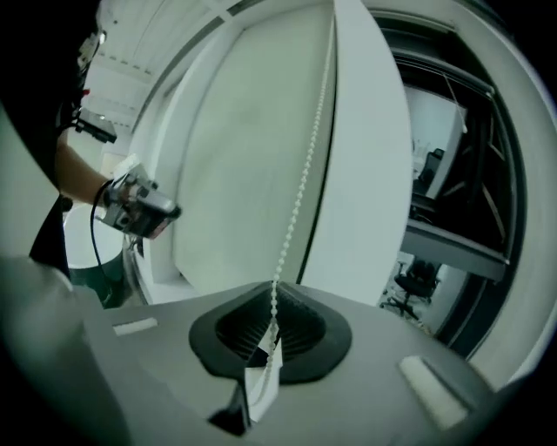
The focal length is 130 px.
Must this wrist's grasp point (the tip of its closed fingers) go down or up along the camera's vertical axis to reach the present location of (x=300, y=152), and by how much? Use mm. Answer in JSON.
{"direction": "up", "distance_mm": 229}

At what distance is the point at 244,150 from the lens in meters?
0.384

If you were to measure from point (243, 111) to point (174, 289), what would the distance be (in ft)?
3.089

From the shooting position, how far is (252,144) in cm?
37.3

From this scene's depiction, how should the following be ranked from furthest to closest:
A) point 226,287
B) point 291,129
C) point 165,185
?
point 165,185
point 226,287
point 291,129

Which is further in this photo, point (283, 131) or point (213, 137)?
point (213, 137)

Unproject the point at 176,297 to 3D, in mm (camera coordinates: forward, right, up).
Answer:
(538, -543, -419)

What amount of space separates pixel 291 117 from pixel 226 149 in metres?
0.242

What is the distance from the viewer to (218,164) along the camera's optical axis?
0.430 m

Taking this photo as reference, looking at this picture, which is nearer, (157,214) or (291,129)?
(157,214)

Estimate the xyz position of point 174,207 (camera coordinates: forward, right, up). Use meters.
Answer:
(0.203, -0.188, 0.021)

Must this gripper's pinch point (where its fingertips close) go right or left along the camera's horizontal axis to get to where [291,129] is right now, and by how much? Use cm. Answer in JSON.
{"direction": "right", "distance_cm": 4.4}

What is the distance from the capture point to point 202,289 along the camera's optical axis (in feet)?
1.571

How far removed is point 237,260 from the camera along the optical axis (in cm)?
40.1

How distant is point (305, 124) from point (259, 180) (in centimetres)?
20.5

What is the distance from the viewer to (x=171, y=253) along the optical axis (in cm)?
61.7

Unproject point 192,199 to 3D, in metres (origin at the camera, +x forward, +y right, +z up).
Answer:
(0.494, -0.357, 0.085)

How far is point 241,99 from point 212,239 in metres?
0.550

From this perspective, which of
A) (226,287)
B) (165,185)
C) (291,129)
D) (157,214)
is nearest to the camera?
(157,214)

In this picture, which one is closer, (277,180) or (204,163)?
(277,180)

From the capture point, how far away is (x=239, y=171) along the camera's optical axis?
15.42 inches

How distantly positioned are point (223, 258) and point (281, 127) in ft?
1.494

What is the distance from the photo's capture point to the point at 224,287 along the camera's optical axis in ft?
1.392

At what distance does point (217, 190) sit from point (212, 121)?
0.332 m

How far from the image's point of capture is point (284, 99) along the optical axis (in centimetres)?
33.1

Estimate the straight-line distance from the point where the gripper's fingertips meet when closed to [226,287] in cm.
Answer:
40.4

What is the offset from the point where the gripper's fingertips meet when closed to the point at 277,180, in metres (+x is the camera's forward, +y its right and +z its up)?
(0.239, 0.006, 0.157)
